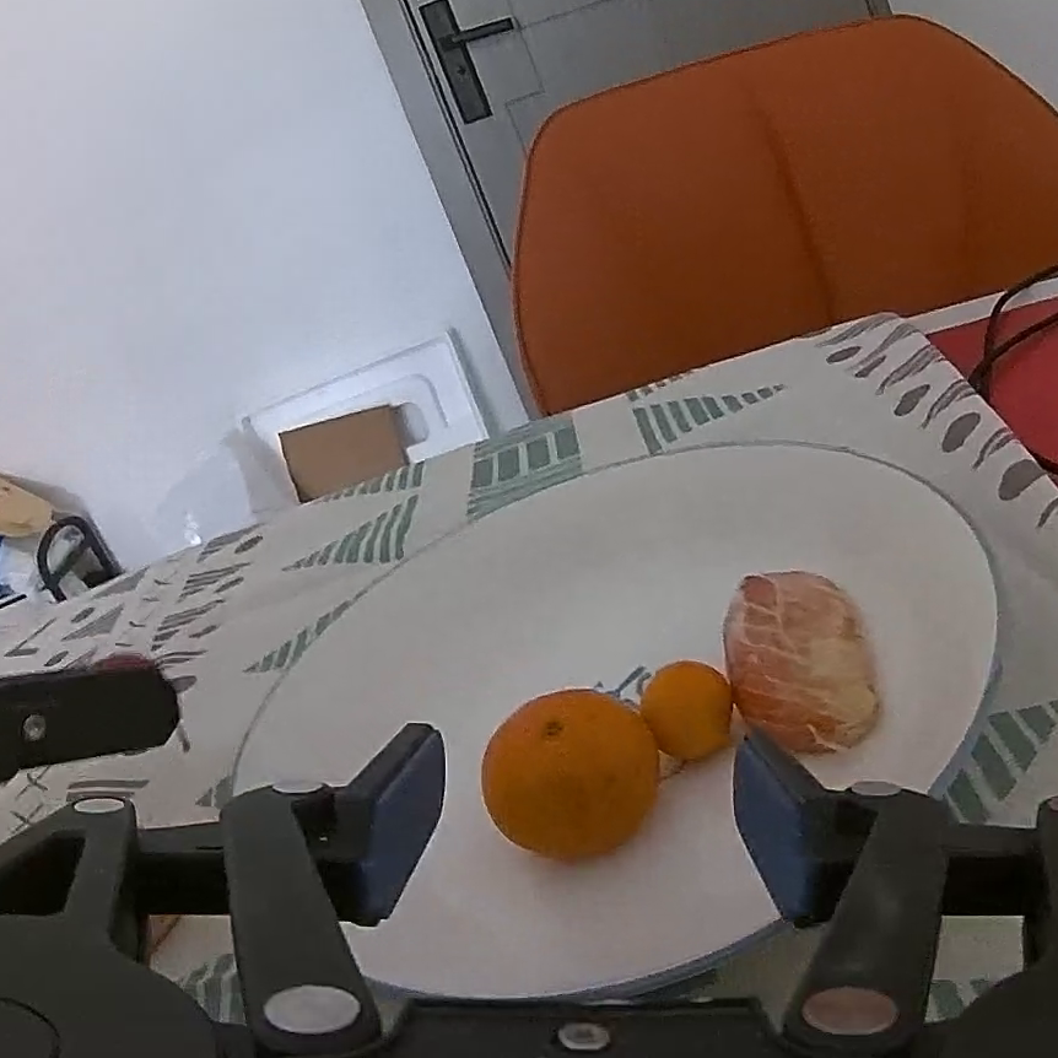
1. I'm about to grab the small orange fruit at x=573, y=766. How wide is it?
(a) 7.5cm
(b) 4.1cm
(b)
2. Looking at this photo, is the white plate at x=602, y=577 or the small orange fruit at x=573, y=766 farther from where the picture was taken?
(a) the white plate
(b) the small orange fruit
(a)
